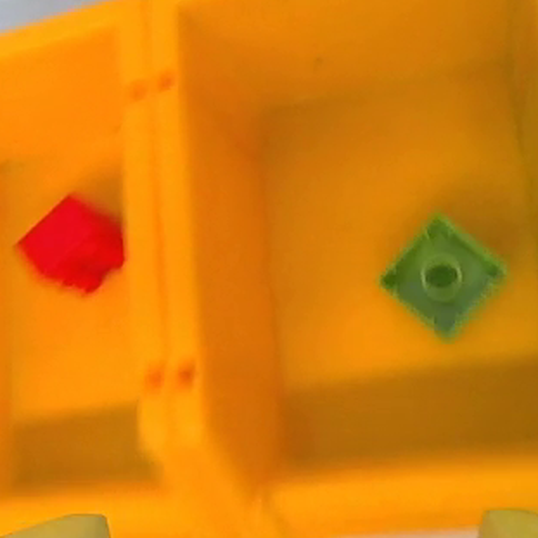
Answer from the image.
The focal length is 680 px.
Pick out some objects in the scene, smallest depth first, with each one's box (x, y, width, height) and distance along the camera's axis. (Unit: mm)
1. green toy brick: [381, 216, 126, 123], 232 mm
2. red toy brick: [17, 195, 108, 97], 256 mm

